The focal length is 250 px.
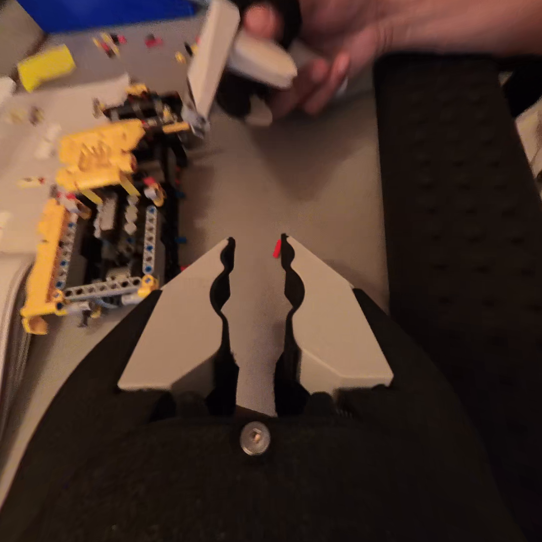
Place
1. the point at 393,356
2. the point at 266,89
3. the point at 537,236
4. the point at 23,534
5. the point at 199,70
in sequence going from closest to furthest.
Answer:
the point at 23,534 → the point at 393,356 → the point at 199,70 → the point at 537,236 → the point at 266,89

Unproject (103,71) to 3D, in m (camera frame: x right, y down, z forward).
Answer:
(-0.237, -0.281, 0.335)

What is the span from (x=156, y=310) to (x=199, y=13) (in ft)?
1.59

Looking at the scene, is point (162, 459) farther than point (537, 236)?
No

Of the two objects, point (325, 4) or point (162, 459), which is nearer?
point (162, 459)

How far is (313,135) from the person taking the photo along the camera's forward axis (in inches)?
9.72

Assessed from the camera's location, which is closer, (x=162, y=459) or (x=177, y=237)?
(x=162, y=459)

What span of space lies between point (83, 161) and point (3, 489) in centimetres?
23.3

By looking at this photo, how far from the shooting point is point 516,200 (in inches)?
6.96

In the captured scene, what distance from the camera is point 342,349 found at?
0.07m

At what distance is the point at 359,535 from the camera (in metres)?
0.04

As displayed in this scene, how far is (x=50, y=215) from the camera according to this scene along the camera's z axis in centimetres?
18.8

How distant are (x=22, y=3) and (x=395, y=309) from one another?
2.133 ft

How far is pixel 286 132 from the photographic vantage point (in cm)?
25.3

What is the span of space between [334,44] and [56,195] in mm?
301

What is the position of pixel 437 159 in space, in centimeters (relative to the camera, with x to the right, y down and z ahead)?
(12.7, -8.6, 19.6)

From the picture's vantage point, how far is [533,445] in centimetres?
13.1

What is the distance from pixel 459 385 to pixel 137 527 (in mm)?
162

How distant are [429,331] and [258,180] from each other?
7.09 inches

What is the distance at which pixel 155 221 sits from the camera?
182mm

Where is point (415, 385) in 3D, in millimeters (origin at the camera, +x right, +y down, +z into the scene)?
(36, 28, 66)

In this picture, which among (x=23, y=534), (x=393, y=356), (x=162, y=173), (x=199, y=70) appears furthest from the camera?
(x=162, y=173)

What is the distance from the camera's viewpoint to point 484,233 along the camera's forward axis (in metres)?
0.17
